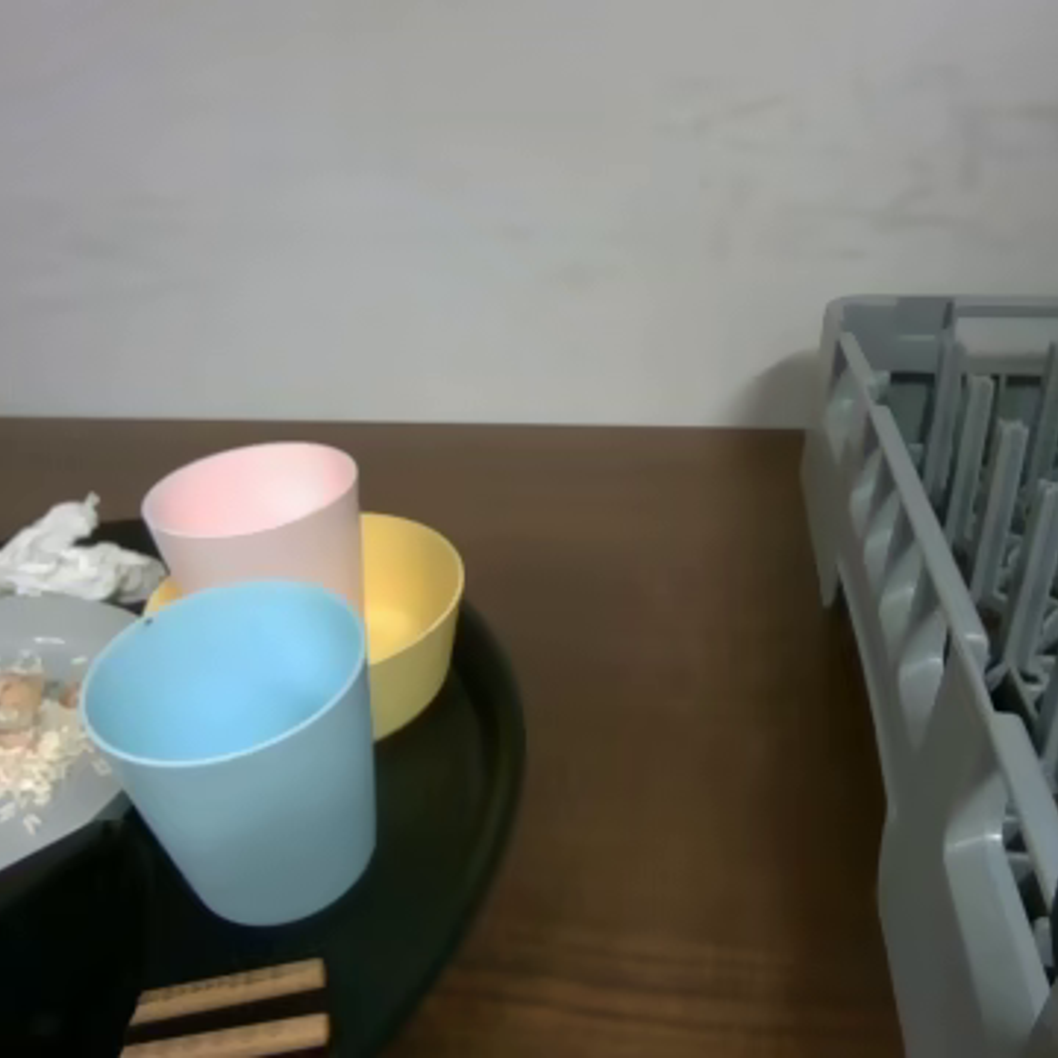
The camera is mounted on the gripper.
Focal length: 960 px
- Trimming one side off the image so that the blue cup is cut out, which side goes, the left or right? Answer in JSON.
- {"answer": "left"}
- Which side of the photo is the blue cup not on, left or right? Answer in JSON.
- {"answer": "right"}
